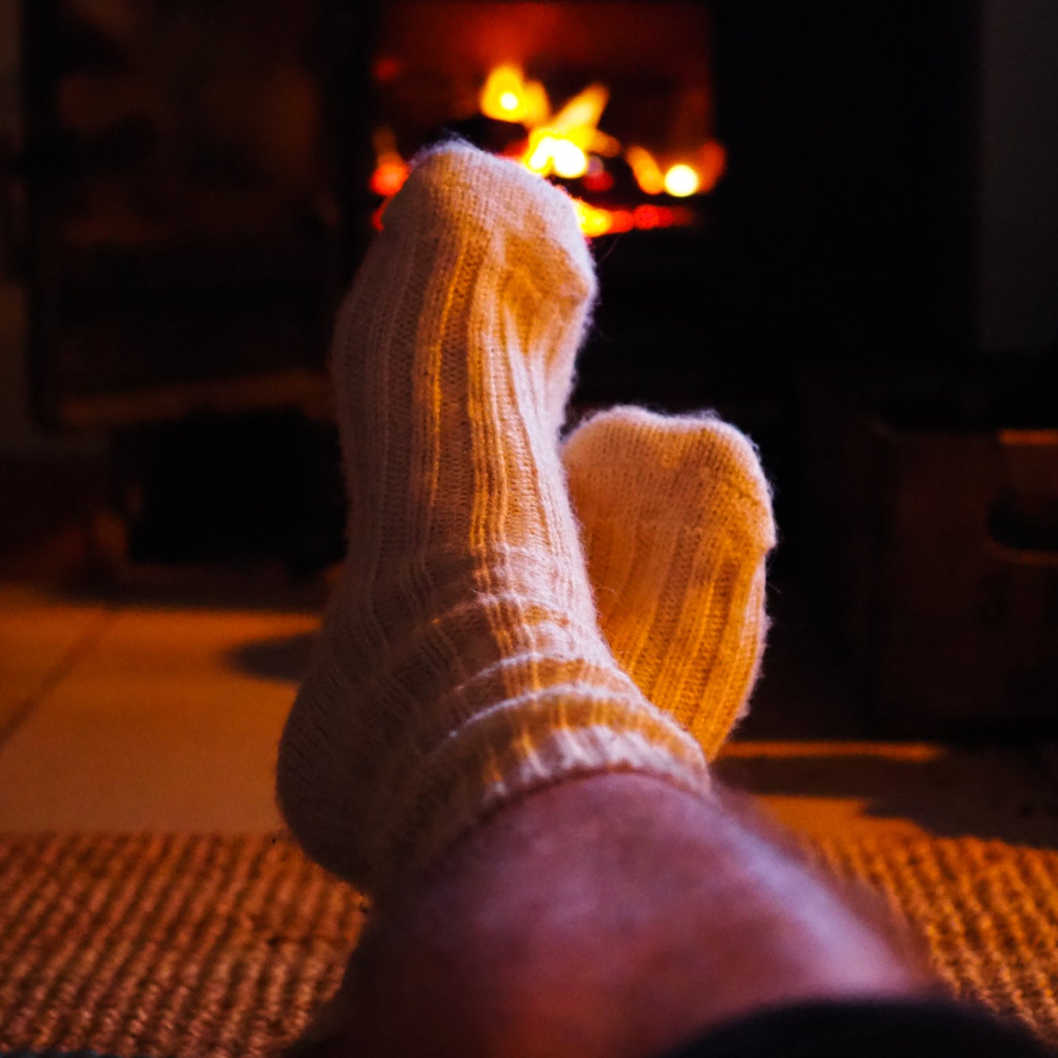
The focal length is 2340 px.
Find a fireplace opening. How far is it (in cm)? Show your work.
Location: (557, 99)
Opposite edges: (372, 57), (720, 143)
Size in pixels = sqrt((720 - 372)^2 + (143 - 57)^2) = 358 px
Real size ≈ 34.0 cm
Distance from the camera = focal length * real size / size in pixels = 2340 * 34.0 / 358 = 222.2 cm
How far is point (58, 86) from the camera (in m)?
1.925
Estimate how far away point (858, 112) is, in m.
2.165
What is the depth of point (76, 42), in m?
1.933
